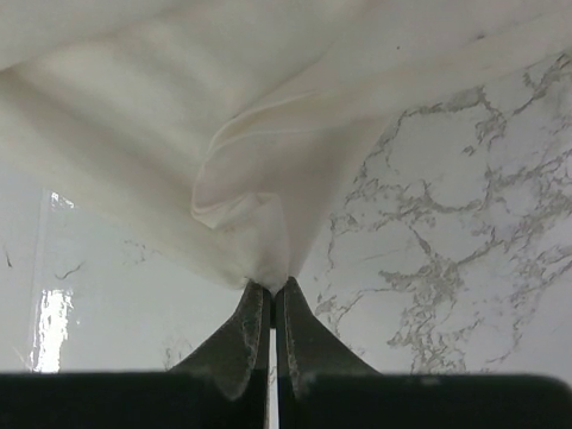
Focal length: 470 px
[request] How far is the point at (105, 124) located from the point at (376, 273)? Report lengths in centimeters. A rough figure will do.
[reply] About 11 centimeters.
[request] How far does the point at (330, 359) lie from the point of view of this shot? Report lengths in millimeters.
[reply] About 81 millimeters.
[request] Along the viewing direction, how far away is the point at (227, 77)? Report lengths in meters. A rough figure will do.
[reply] About 0.14 meters.
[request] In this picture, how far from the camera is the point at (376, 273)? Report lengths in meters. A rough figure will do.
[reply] About 0.18 meters.
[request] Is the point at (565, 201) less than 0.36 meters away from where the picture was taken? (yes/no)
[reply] Yes.
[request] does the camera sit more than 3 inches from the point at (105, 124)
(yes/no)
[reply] Yes.
